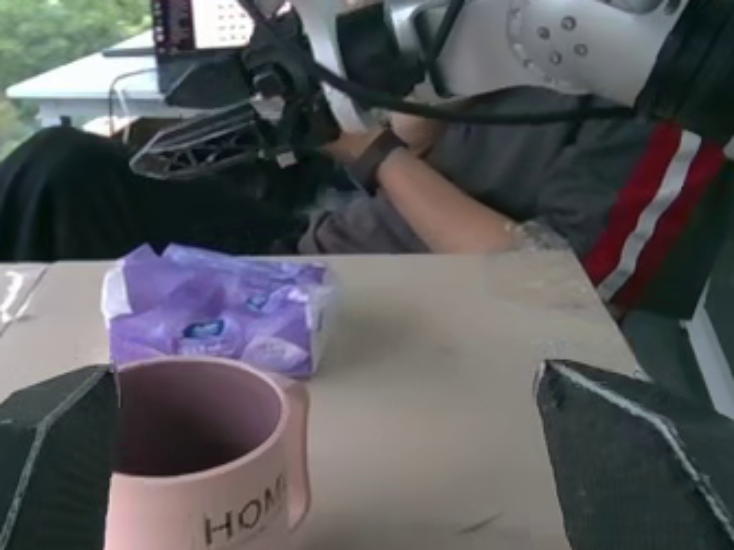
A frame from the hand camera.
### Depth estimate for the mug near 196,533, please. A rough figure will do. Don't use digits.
two hundred sixty-two millimetres

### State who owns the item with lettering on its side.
Can't tell from the photo

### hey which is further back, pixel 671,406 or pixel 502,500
pixel 502,500

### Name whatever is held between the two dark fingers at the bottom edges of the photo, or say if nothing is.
Nothing appears to be held

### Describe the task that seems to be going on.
The robot seems to be reaching toward the things on the table, perhaps to pick one up.

